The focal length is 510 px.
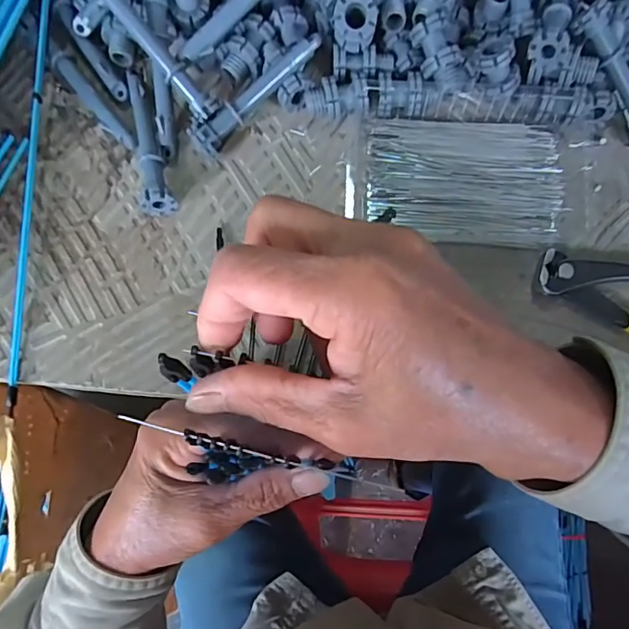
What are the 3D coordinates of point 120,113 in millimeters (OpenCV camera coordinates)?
(-120, -122, 359)

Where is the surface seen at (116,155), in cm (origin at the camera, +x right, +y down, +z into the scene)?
(-12.2, -9.6, 35.5)

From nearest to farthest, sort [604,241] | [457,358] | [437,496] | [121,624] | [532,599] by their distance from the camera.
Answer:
[457,358] < [121,624] < [604,241] < [532,599] < [437,496]

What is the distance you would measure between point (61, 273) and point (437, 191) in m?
0.241

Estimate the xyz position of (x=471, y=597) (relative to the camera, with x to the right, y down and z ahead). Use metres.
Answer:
(0.149, 0.267, 0.431)

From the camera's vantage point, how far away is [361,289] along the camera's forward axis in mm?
139

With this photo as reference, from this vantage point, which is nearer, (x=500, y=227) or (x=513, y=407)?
(x=513, y=407)

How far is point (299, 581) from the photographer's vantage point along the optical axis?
459 mm

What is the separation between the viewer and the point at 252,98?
341 mm

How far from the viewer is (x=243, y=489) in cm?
21.7

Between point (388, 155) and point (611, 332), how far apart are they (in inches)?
7.11

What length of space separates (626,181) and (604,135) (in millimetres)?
34

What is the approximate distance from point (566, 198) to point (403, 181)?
0.105 m

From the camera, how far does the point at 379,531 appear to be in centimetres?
97.2

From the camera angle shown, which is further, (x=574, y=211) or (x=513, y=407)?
(x=574, y=211)

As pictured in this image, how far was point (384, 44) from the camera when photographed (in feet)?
1.131

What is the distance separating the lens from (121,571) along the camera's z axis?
0.227 m

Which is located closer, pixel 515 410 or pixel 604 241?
pixel 515 410

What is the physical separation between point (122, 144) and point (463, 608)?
1.519 ft

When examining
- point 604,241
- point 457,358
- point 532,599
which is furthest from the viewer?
point 532,599

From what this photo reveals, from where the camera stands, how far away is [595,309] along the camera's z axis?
0.313 metres

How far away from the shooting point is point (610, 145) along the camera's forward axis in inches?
13.34

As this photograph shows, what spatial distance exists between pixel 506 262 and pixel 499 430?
0.663ft
